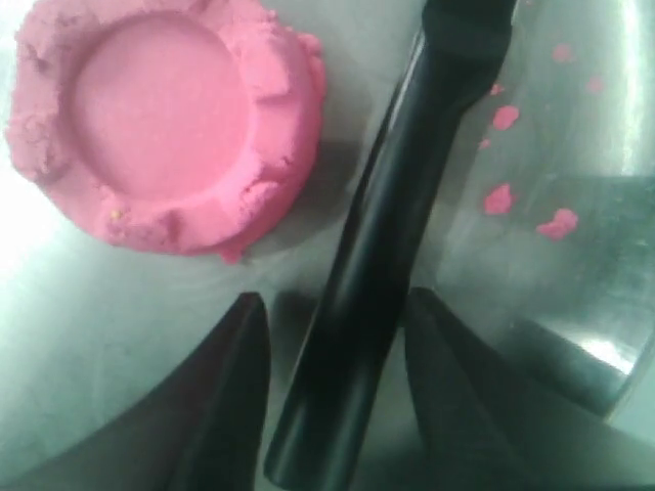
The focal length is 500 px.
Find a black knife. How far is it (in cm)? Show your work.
Location: (389, 234)
Opposite edges: (345, 225), (416, 251)
Span in pixels = √((416 - 345)² + (251 - 225)²) = 76 px
True span ≈ 1.7 cm
Depth = focal length × true span / span in pixels = 500 × 1.7 / 76 = 11.2 cm
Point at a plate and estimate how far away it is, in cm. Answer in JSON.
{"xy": [82, 306], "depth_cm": 12.5}
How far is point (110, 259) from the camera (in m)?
0.125
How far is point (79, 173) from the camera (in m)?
0.103
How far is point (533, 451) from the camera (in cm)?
6.1
